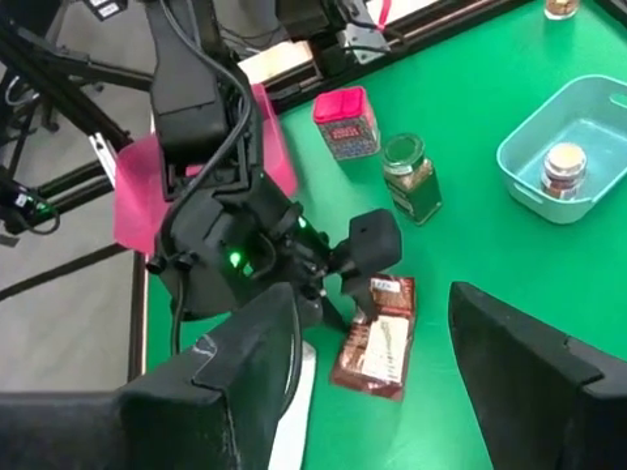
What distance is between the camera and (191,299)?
12.71 inches

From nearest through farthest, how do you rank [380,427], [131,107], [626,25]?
[380,427], [626,25], [131,107]

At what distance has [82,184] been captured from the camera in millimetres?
779

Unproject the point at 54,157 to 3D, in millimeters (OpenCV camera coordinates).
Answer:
(-1501, -451, 2544)

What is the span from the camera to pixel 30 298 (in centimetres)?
197.1

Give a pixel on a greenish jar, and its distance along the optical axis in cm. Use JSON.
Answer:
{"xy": [410, 176], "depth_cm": 41.8}

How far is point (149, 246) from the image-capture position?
0.589 m

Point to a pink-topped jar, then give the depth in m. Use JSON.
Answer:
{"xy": [348, 125], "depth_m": 0.527}

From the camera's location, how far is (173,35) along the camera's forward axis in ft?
1.017

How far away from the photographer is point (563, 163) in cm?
39.4

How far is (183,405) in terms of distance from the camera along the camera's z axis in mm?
46

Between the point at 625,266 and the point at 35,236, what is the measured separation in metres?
2.474

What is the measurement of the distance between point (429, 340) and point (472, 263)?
0.095 meters

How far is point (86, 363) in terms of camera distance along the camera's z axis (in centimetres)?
164.5

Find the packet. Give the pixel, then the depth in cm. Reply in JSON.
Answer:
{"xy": [374, 342], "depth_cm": 42.9}

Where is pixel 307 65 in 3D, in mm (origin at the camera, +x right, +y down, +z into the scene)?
(-9, -277, 695)

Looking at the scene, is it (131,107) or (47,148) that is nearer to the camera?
(131,107)

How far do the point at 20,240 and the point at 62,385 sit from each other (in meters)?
0.968

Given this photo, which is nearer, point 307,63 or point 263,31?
point 307,63

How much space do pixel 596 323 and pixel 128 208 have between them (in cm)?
59.2
